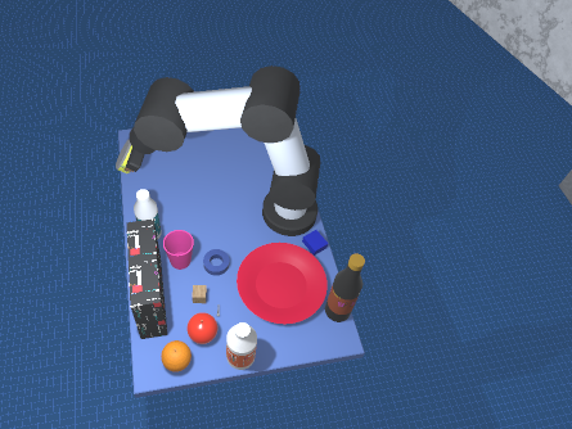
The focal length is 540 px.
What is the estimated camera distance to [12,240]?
2.33 metres

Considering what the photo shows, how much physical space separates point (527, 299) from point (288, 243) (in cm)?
151.4

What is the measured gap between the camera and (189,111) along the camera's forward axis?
1087 millimetres

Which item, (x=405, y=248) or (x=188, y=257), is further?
(x=405, y=248)

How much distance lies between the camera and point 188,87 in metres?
1.13

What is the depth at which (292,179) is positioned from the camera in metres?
1.22

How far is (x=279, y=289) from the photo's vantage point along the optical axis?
1.28 metres

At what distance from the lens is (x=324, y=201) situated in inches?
103.01

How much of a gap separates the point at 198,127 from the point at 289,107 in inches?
7.81

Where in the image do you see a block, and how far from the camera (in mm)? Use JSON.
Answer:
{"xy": [315, 242], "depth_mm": 1348}

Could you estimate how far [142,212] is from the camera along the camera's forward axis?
1.23 meters

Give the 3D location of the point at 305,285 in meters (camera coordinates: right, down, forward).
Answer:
(0.044, 0.168, 1.298)

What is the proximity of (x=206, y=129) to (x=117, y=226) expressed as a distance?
1.46 metres

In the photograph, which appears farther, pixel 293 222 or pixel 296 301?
pixel 293 222

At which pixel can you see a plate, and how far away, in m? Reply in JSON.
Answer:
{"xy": [282, 283], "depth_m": 1.295}

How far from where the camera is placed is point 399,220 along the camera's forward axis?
8.505ft

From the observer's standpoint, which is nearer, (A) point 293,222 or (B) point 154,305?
(B) point 154,305

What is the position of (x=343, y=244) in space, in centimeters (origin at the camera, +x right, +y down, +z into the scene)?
(25.9, 13.5, 248.6)

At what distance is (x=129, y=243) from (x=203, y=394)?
1106 mm

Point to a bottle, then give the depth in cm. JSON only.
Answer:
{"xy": [147, 210], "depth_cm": 122.7}
